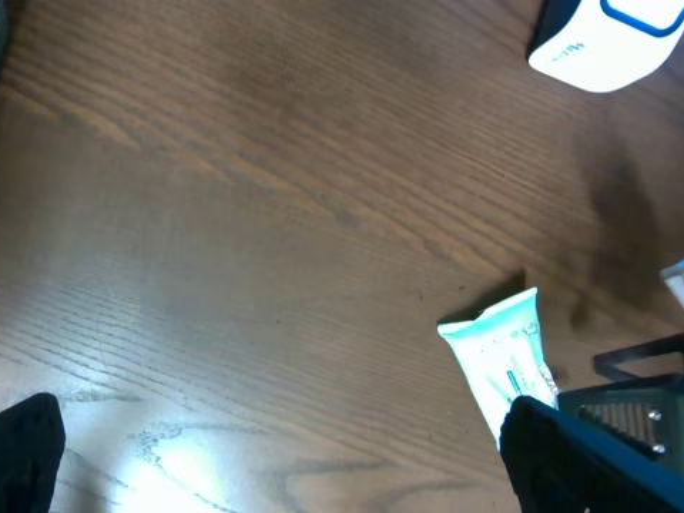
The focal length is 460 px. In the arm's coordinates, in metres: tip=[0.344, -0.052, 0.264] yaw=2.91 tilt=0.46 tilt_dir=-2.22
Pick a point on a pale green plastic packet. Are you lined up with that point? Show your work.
Pale green plastic packet: pixel (496, 341)
Going straight down, the gripper lands at: (208, 286)
Gap right in the image ~ 0.240 m
Gap up in the image ~ -0.047 m
Image right, in the arm's axes = (cos(yaw), sin(yaw)) = (cos(2.91), sin(2.91)) = (-0.973, 0.230)
Image up, in the arm's axes = (-sin(yaw), cos(yaw)) = (-0.230, -0.973)
Move = gap right * image right + gap up * image up = 0.240 * (-0.973, 0.230) + (-0.047) * (-0.230, -0.973) = (-0.223, 0.101) m
Target = tip + move = (0.344, -0.052) + (-0.223, 0.101) = (0.121, 0.049) m
Length of the move = sqrt((-0.223)**2 + 0.101**2) = 0.245 m
Lined up (within 0.02 m)? 0.245 >= 0.02, so no
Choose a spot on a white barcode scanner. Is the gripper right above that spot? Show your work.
White barcode scanner: pixel (604, 42)
Going straight down, the gripper lands at: (208, 286)
Gap right in the image ~ 0.297 m
Gap up in the image ~ 0.192 m
Image right, in the arm's axes = (cos(yaw), sin(yaw)) = (cos(2.91), sin(2.91)) = (-0.973, 0.230)
Image up, in the arm's axes = (-sin(yaw), cos(yaw)) = (-0.230, -0.973)
Move = gap right * image right + gap up * image up = 0.297 * (-0.973, 0.230) + 0.192 * (-0.230, -0.973) = (-0.333, -0.119) m
Target = tip + move = (0.344, -0.052) + (-0.333, -0.119) = (0.011, -0.171) m
Length of the move = sqrt((-0.333)**2 + (-0.119)**2) = 0.354 m
Lined up (within 0.02 m)? 0.354 >= 0.02, so no
